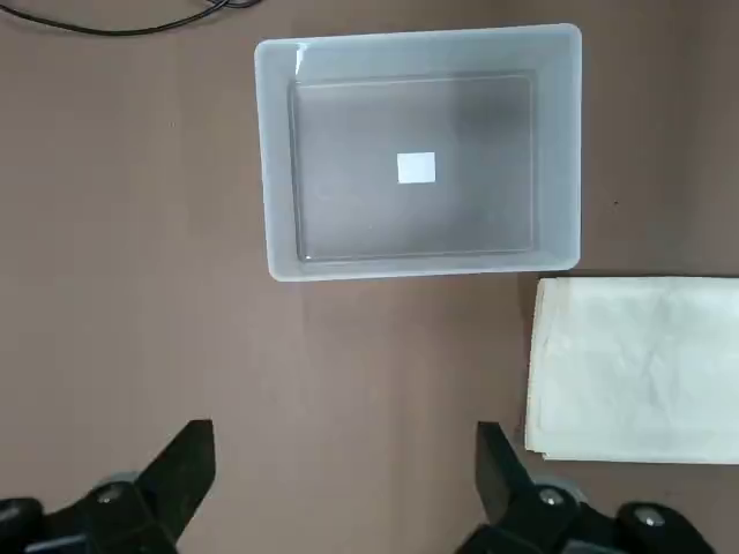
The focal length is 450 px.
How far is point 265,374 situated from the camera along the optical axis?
0.589 m

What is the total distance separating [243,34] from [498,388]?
0.549 metres

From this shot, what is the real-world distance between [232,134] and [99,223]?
20.8 cm

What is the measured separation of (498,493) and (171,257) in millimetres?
551

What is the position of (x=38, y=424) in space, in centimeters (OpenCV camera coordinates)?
(-45.3, 19.2, 60.5)

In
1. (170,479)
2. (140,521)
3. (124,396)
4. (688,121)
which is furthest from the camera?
(124,396)

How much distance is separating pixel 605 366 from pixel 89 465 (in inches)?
27.68

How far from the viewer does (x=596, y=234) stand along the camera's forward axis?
55.9 cm

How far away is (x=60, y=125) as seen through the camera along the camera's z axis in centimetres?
55.9

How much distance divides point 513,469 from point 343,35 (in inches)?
21.99

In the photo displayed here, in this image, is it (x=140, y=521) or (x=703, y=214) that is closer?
(x=140, y=521)

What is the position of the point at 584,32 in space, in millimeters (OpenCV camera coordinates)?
(256, -301, 533)

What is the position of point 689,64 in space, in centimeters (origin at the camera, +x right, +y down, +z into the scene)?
(38.2, -26.3, 53.3)

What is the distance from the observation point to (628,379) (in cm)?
57.0

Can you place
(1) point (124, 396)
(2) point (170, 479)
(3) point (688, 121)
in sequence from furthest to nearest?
(1) point (124, 396)
(3) point (688, 121)
(2) point (170, 479)

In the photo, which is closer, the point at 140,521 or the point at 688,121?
the point at 140,521

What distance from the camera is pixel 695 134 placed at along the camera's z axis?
1.777 feet

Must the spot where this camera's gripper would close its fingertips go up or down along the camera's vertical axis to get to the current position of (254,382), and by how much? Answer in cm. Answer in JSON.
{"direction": "down", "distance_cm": 8.0}

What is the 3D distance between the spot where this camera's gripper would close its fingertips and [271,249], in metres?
0.342

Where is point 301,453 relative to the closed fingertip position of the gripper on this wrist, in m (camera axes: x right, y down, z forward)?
(-0.085, 0.177, 0.444)

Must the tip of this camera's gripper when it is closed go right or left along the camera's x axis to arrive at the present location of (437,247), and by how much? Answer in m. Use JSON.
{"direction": "right", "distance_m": 0.091}

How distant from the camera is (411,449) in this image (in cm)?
59.6

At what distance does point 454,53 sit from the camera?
0.481 meters

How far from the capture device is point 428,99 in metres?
0.544

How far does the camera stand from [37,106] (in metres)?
0.557

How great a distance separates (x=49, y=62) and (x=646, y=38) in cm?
72.8
